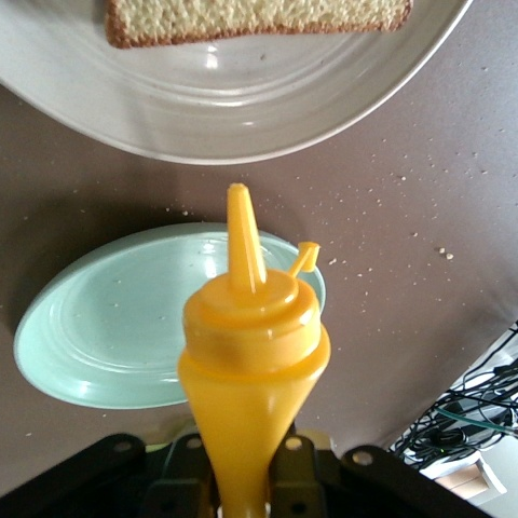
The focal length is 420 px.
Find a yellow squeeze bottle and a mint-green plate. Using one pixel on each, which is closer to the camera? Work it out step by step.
Yellow squeeze bottle: pixel (254, 358), depth ≈ 10.4 cm
Mint-green plate: pixel (100, 340), depth ≈ 28.9 cm
Depths: 10.4 < 28.9
Closer: yellow squeeze bottle
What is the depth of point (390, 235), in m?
0.32
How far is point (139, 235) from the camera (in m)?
0.21
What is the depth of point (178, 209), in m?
0.23
